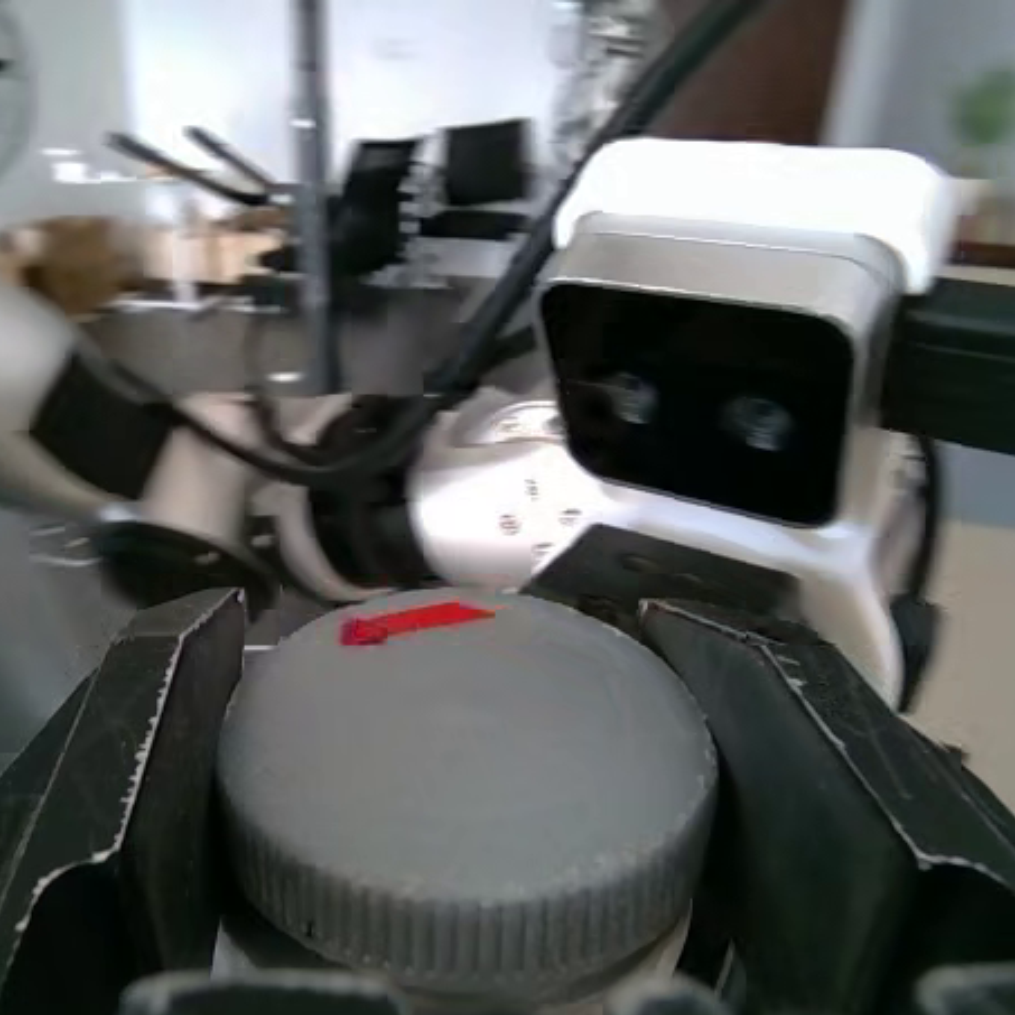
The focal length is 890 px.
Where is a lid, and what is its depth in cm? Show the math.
Pixel: (467, 774)
Edge pixels: (217, 764), (709, 822)
Apparent size = √((709 − 217)² + (822 − 764)²) = 495 px
Actual size ≈ 4.2 cm
Distance = focal length × actual size / apparent size = 890 × 4.2 / 495 = 7.6 cm
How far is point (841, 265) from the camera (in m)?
0.101
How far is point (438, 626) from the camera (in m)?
0.100
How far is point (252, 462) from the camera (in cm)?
26.2
